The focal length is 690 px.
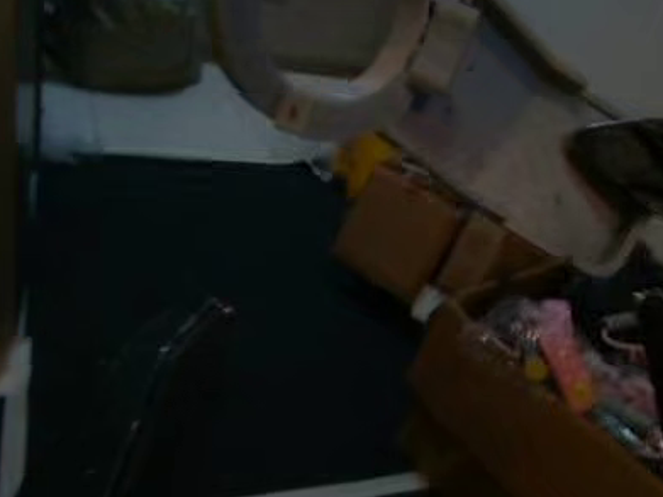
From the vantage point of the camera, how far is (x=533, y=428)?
3.205 ft

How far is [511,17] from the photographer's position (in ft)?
0.560

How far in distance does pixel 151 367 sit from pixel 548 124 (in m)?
0.140

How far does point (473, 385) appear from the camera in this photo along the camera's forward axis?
3.398 feet

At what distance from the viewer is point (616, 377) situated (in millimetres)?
1002

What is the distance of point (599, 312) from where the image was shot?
1.115m

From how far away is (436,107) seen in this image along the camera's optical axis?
17.4cm

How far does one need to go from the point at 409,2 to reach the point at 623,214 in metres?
0.091

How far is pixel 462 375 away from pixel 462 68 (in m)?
0.930

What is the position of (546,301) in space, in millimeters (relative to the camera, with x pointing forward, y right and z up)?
(1182, 376, -90)

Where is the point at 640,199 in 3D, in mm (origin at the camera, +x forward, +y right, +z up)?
(190, 88, 14)

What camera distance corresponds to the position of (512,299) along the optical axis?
105.9cm

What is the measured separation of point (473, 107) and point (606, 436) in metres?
0.854

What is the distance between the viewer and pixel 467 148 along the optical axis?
0.182 metres

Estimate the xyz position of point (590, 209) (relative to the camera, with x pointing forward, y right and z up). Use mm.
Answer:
(195, 75, 11)

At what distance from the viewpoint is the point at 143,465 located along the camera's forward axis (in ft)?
0.248
